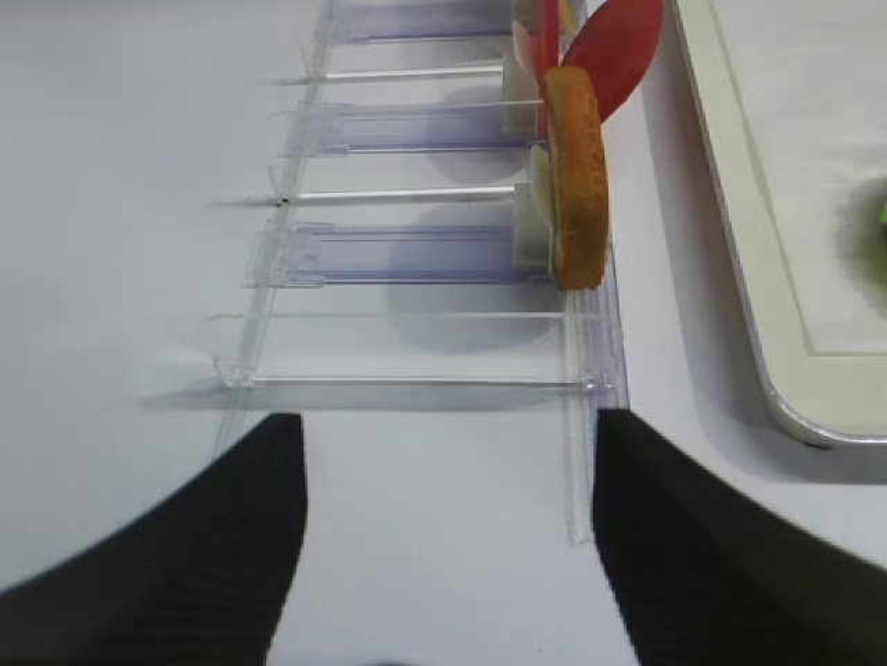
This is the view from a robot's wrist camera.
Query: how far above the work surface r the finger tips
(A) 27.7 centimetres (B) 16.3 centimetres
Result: (B) 16.3 centimetres
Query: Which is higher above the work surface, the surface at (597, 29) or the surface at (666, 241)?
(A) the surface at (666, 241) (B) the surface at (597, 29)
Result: (B) the surface at (597, 29)
